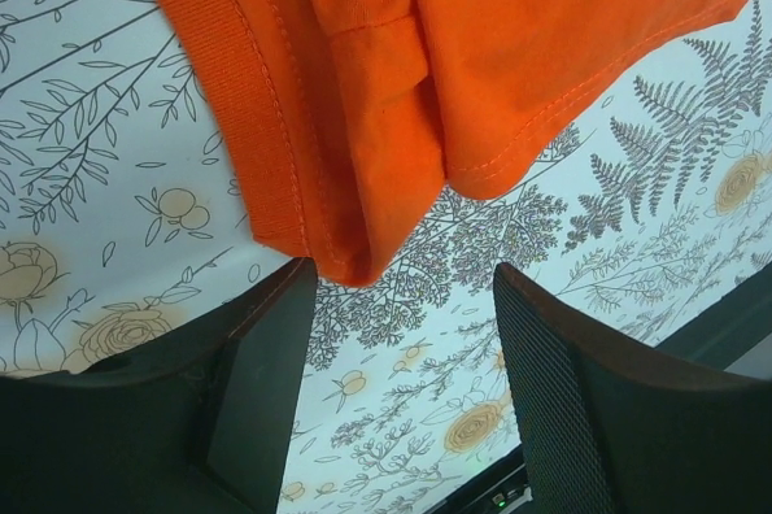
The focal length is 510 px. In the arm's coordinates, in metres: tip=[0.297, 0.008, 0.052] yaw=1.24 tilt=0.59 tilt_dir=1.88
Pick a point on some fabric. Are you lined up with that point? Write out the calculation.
Fabric: at (391, 48)
Where the gripper would land: (388, 257)
Offset right in the image: about 0.002 m
Offset up in the image: about 0.062 m
Image right, in the arm's axes = (cos(yaw), sin(yaw)) = (cos(1.24), sin(1.24)) = (0.325, 0.946)
Image up, in the arm's axes = (-sin(yaw), cos(yaw)) = (-0.946, 0.325)
Move = offset right * image right + offset up * image up = 0.002 * (0.325, 0.946) + 0.062 * (-0.946, 0.325) = (-0.058, 0.022) m
Target = tip + move = (0.297, 0.008) + (-0.058, 0.022) = (0.239, 0.030) m
Distance to move = sqrt((-0.058)^2 + 0.022^2) = 0.062 m
Lined up (within 0.02 m)? 0.062 >= 0.02, so no
